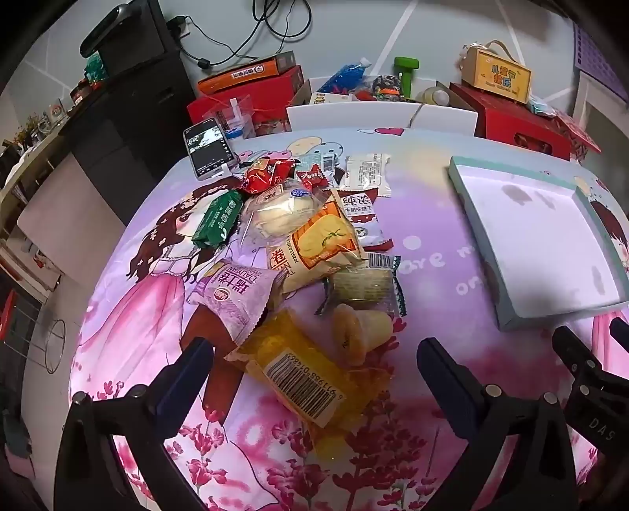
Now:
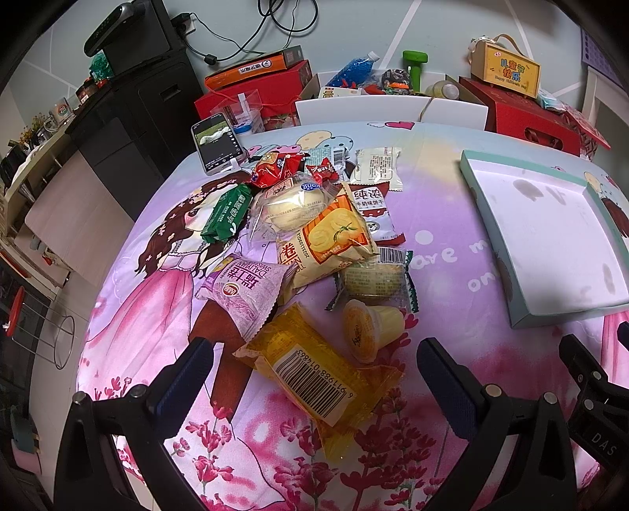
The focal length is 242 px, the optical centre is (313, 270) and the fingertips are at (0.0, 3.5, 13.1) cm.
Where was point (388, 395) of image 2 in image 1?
[378, 397]
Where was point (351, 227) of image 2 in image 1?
[339, 233]
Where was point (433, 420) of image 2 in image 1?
[424, 421]
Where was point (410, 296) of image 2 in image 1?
[398, 300]
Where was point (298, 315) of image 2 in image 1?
[288, 320]
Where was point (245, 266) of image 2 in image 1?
[236, 271]
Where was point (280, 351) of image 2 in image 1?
[271, 355]
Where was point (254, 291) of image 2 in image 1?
[245, 295]
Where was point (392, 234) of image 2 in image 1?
[381, 240]
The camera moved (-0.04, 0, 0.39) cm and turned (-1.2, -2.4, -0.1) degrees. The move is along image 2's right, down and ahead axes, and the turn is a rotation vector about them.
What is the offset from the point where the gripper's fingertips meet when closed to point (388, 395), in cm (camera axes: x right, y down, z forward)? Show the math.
Match in image 1: (378, 397)
Lens distortion: too large to triangulate
Depth by eye ≈ 15.6 cm
Right of the camera ≈ 5.6 cm
Down from the camera ≈ 9.3 cm
From the fingertips = (right, down, depth) - fingertips = (5.6, 9.3, 15.6) - (0.0, 3.5, 13.1) = (5.6, 5.8, 2.5) cm
Between the fingers? no
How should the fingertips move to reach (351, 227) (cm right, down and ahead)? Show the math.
Match in image 1: (339, 233)
Lens distortion: small
Corrected for the turn = (339, 233) rotated by (1.2, 2.4, 0.1) degrees = (349, 228)
Disparity in x = 349 - 351 = -2 px, too small to triangulate
Depth by eye ≈ 17.0 cm
Right of the camera = (x - centre x) · depth / focal length = (351 - 313) · 17.0 / 242 = 2.7 cm
Down from the camera = (y - centre y) · depth / focal length = (227 - 270) · 17.0 / 242 = -3.0 cm
From the fingertips = (right, down, depth) - fingertips = (2.7, -3.0, 17.0) - (0.0, 3.5, 13.1) = (2.7, -6.5, 3.9) cm
Between the fingers? no
